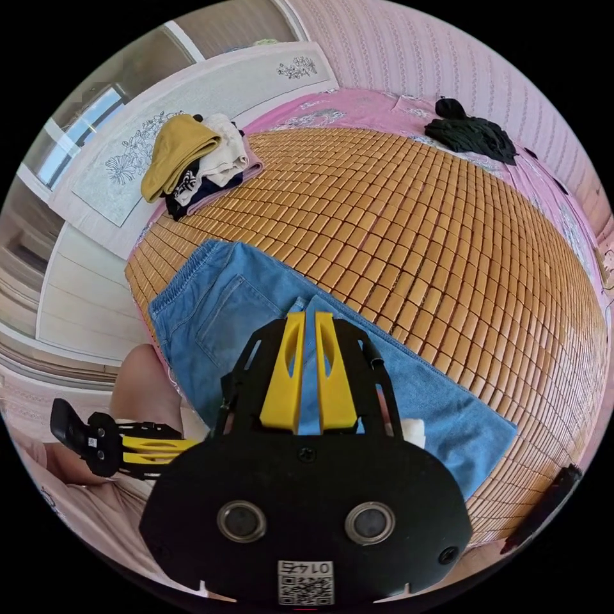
which one closer to camera, point column 389, row 362 or point column 334, row 260?
(A) point column 334, row 260
(B) point column 389, row 362
B
which one closer to camera, point column 449, row 197 or point column 155, row 343?
(A) point column 155, row 343
(B) point column 449, row 197
B
which one closer to camera, point column 442, row 316 or point column 428, row 179?
(A) point column 442, row 316
(B) point column 428, row 179
A
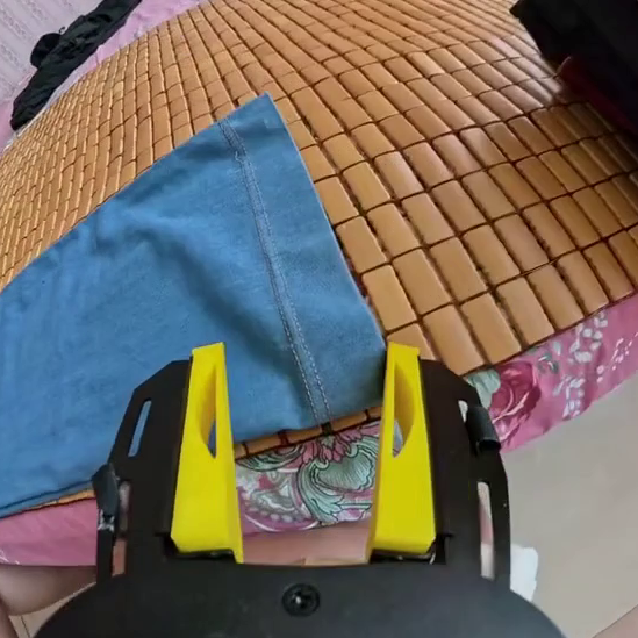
which one closer to camera, point column 274, row 533 or point column 31, row 295?
(A) point column 31, row 295
(B) point column 274, row 533
B
which one closer to camera, point column 147, row 613 or point column 319, row 228?
(A) point column 319, row 228
(B) point column 147, row 613
B
which one closer to camera, point column 12, row 313 or point column 529, row 229?
(A) point column 12, row 313
(B) point column 529, row 229
B
